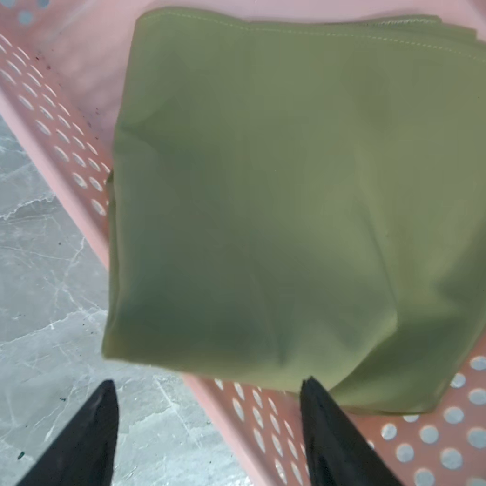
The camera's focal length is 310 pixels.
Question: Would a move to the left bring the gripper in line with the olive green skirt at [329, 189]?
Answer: no

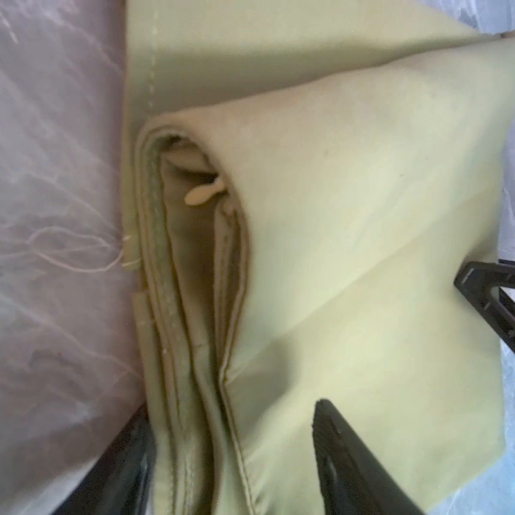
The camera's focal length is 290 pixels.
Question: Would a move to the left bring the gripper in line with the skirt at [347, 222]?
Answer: no

